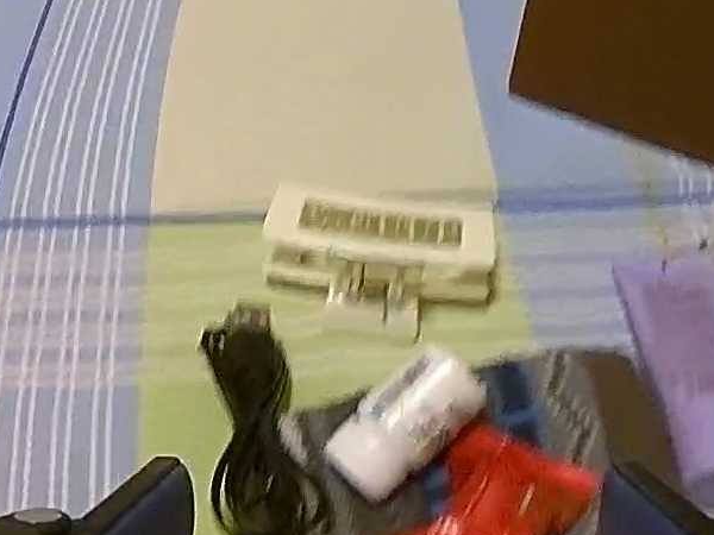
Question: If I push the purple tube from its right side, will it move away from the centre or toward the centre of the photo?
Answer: toward the centre

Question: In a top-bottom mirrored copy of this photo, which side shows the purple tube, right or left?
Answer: right

